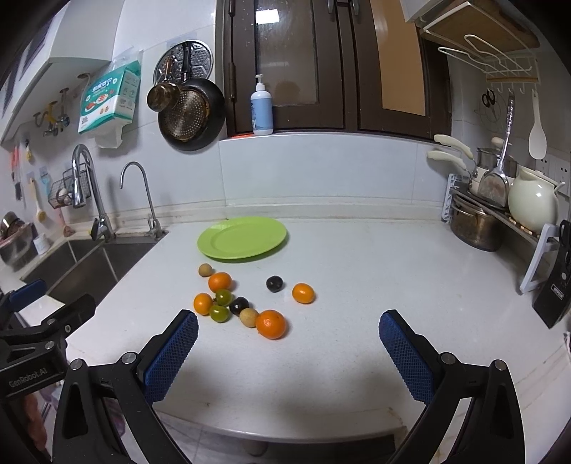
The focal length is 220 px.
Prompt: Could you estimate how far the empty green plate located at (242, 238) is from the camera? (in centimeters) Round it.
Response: 54

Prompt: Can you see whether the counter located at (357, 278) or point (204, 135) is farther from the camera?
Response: point (204, 135)

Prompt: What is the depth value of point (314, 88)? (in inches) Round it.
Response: 21

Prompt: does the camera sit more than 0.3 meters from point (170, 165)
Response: yes

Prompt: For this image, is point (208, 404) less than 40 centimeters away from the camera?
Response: yes

